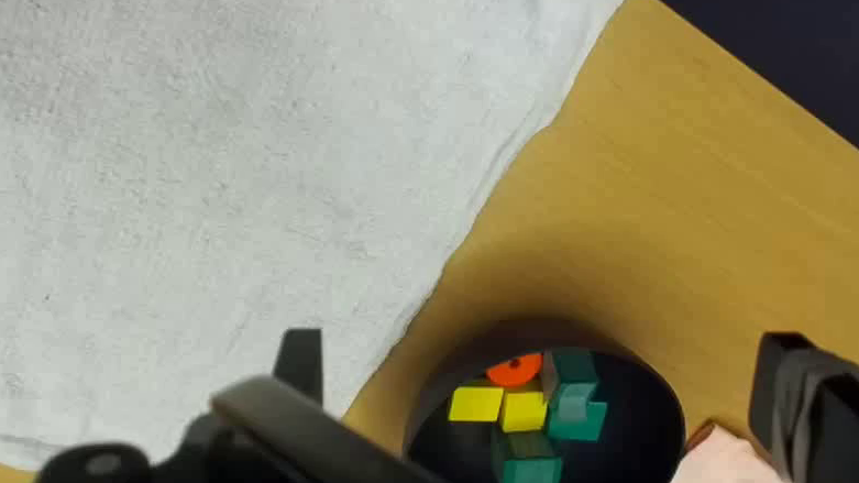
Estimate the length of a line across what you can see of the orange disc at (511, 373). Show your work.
Physical span ≈ 3.3 cm
Opposite edges: (492, 381), (542, 361)
Span in the image = √((542 − 492)² + (381 − 361)²) = 54 px
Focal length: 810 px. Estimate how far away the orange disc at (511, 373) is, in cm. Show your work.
Depth = focal length × physical span ÷ span in the image = 810 × 3.3 ÷ 54 = 49.5 cm
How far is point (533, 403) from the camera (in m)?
0.511
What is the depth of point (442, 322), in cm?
49.9
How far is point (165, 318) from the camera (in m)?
0.475
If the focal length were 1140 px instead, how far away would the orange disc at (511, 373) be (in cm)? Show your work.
Depth = focal length × physical span ÷ span in the image = 1140 × 3.3 ÷ 54 = 69.7 cm
